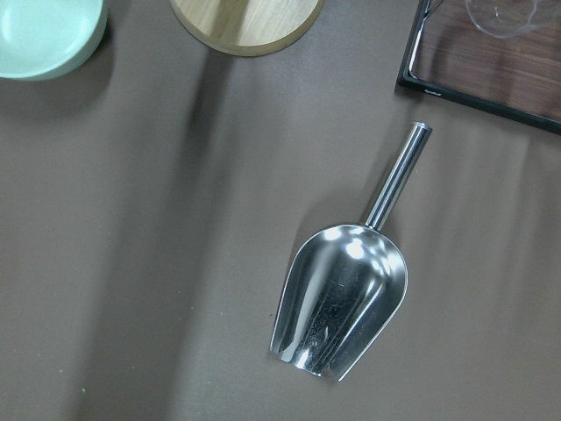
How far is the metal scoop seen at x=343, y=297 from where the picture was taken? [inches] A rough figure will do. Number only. 14
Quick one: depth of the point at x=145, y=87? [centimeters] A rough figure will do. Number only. 37
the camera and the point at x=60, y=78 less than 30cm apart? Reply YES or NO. NO
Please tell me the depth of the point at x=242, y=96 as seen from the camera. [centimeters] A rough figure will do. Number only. 37
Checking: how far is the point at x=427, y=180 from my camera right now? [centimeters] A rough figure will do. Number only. 38
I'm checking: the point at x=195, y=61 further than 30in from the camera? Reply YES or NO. NO
